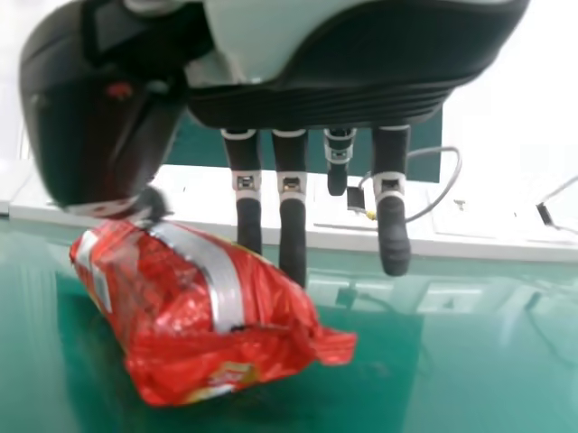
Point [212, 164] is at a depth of forty-seven centimetres.
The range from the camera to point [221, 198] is forty-two centimetres.
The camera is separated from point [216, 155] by forty-seven centimetres.
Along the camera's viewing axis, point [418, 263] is thirty-six centimetres out.
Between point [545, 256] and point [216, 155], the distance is forty-nine centimetres.
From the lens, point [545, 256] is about forty-one centimetres away.
